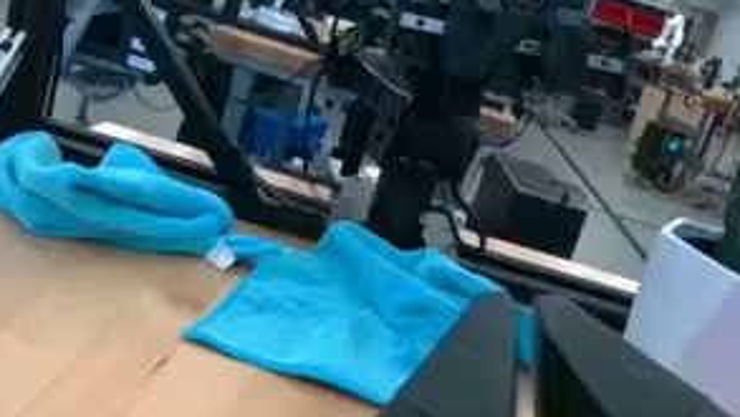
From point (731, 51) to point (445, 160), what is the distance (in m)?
4.614

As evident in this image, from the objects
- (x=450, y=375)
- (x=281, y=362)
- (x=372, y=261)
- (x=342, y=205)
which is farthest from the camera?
(x=342, y=205)

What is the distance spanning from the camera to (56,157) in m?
0.679

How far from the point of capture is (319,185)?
0.854 meters

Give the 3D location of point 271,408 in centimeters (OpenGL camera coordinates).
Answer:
(-5.6, -11.6, -48.3)

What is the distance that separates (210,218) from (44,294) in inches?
6.19

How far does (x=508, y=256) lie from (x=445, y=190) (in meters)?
0.092

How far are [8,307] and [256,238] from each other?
21.4 cm

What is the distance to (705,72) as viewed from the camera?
4762mm

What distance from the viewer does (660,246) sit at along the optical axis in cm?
60.0

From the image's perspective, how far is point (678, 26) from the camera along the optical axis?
15.614ft

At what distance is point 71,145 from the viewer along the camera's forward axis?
769 millimetres

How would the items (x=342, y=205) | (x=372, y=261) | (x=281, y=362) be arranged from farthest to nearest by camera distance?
(x=342, y=205) → (x=372, y=261) → (x=281, y=362)

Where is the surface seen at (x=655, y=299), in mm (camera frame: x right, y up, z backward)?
(213, -68, -594)

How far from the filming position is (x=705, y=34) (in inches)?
187.71

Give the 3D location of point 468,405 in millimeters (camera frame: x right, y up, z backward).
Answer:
(9, -18, -74)

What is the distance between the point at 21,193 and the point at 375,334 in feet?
0.909

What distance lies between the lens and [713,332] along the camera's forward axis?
55.3 centimetres

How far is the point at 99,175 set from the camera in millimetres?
607

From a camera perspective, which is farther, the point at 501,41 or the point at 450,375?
the point at 501,41

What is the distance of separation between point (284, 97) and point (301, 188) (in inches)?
50.20

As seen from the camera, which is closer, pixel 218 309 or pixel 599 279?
pixel 218 309

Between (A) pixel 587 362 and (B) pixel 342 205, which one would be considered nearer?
(A) pixel 587 362
